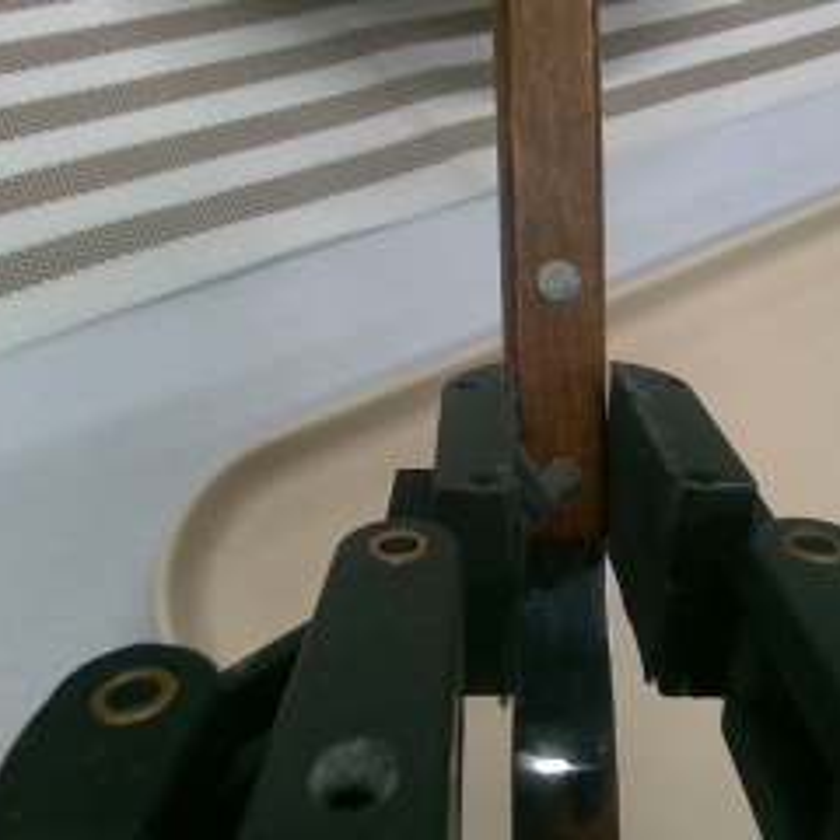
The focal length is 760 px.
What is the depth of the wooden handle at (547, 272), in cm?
10.4
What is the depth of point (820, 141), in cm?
26.5
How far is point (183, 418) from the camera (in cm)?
17.6
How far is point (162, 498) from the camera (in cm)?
16.8
